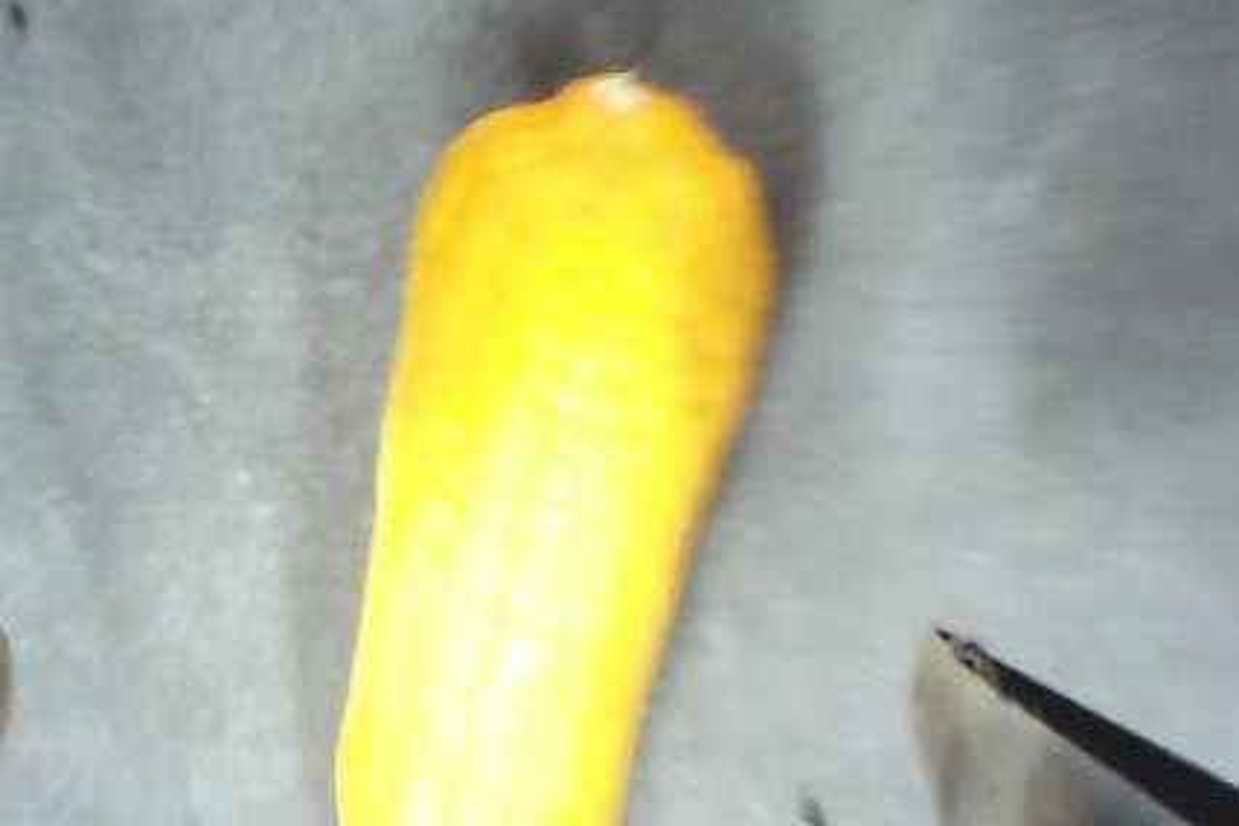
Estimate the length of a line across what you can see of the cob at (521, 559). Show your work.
True size ≈ 4.2 cm
Edge pixels: (372, 535), (682, 585)
Apparent size = √((682 − 372)² + (585 − 535)²) = 314 px
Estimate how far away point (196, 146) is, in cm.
20.3
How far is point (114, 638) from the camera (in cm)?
22.7
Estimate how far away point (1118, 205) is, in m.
0.164
